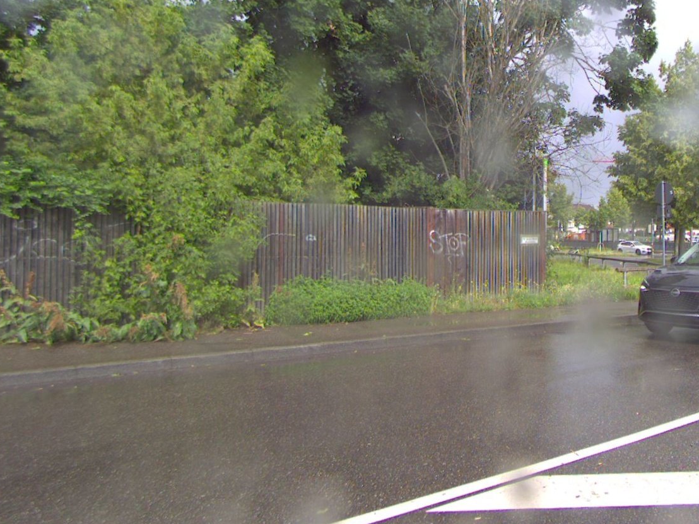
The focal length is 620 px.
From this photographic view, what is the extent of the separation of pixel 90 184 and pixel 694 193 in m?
28.8

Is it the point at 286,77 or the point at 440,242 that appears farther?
the point at 286,77

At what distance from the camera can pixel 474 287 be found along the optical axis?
43.2ft

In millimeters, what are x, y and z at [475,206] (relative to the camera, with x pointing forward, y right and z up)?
(13290, 2769, 1157)

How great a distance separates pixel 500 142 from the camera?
540 inches

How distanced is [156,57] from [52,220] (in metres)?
4.12

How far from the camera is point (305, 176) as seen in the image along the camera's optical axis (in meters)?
12.3

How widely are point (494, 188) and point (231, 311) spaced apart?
682 centimetres

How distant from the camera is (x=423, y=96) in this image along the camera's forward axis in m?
16.5

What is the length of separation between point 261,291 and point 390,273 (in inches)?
101

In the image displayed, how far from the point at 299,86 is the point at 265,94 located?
1567mm

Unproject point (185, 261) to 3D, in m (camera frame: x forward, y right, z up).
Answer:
(9.58, -2.35, 0.02)

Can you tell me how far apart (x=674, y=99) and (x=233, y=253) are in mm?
32972

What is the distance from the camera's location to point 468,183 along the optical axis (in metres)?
14.1

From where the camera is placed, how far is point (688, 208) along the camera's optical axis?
33.6 m

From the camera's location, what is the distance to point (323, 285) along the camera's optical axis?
1119cm

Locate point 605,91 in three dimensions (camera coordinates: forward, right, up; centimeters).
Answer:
(2015, 882, 564)

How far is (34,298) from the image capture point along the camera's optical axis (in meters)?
9.61

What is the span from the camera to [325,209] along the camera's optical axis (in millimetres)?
11763

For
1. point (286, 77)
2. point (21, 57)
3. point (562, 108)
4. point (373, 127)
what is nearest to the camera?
point (21, 57)

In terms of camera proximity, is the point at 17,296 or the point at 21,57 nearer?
the point at 17,296

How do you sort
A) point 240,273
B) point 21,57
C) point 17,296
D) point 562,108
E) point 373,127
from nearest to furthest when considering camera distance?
1. point 17,296
2. point 240,273
3. point 21,57
4. point 373,127
5. point 562,108

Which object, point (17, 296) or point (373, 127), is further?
point (373, 127)
